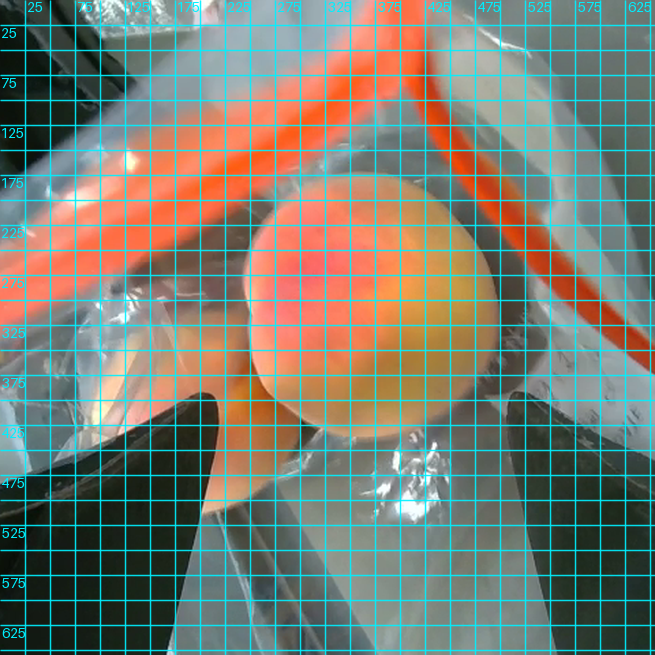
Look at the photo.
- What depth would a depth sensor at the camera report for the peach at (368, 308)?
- ~5.6 inches
